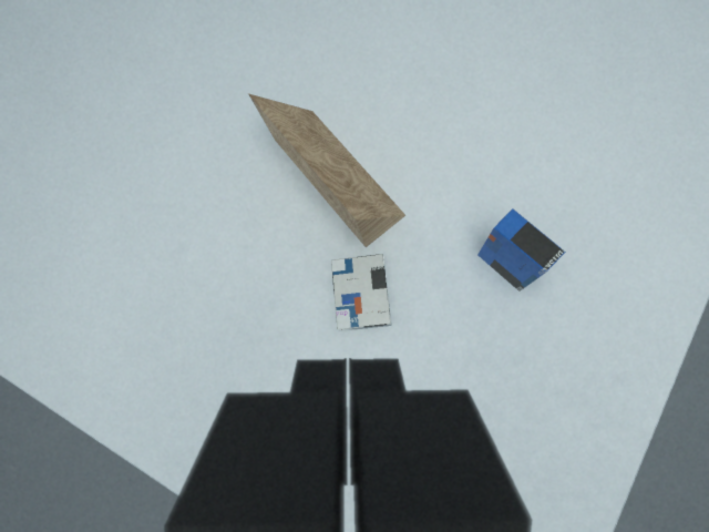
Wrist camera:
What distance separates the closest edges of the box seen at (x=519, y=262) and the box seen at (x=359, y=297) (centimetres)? 9.0
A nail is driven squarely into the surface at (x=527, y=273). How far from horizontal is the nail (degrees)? 0
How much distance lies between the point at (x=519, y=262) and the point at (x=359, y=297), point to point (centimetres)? 14.6
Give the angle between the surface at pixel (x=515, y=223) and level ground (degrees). 0
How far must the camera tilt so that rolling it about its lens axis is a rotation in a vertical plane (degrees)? 76
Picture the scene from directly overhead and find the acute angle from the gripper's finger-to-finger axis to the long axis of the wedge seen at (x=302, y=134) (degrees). 52
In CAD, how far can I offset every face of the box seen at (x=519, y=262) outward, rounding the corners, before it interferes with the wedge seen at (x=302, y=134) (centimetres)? 8.0
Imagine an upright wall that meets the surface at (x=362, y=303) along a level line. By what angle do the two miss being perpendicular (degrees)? 0
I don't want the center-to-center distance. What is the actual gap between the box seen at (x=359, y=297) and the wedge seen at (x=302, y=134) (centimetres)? 1.2
